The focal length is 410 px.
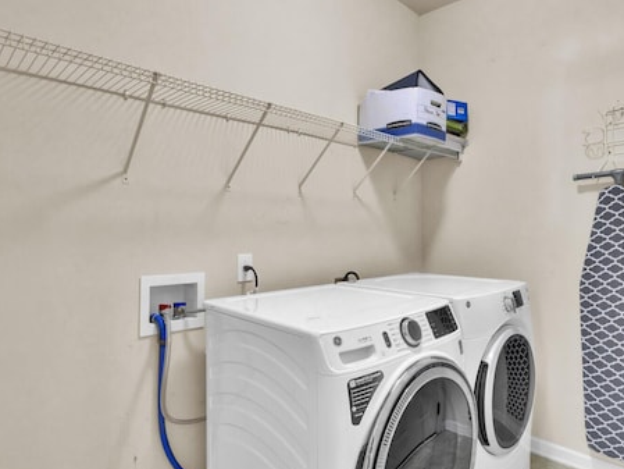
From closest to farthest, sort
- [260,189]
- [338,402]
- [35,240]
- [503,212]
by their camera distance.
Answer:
1. [338,402]
2. [35,240]
3. [260,189]
4. [503,212]

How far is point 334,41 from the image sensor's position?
2170 mm

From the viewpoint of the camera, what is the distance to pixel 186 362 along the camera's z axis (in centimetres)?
164

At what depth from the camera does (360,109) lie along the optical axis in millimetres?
2275

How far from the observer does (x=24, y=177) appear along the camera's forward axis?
1.31 meters

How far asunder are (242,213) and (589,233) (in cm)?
172

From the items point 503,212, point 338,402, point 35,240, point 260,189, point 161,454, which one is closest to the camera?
point 338,402

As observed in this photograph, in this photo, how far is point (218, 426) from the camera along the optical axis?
1.48 m

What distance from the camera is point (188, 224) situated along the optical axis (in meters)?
1.64

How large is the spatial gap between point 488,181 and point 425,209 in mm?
457

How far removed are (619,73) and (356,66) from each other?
1.31m

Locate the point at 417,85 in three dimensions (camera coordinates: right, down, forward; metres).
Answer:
(0.55, -0.77, 2.09)

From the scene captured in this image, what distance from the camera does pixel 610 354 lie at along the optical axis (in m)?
1.88

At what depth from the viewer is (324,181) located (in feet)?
6.99

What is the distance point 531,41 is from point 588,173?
2.70 ft

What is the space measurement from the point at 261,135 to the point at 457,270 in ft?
4.84

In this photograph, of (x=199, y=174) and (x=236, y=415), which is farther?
(x=199, y=174)

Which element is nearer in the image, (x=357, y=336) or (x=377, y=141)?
(x=357, y=336)

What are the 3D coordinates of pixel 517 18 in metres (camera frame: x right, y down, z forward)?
(1.18, -1.23, 2.27)

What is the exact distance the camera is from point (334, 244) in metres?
2.18

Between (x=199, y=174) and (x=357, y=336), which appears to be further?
(x=199, y=174)

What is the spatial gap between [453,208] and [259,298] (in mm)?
1507

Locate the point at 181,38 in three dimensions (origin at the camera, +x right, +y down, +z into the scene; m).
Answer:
(-0.50, -0.76, 1.63)
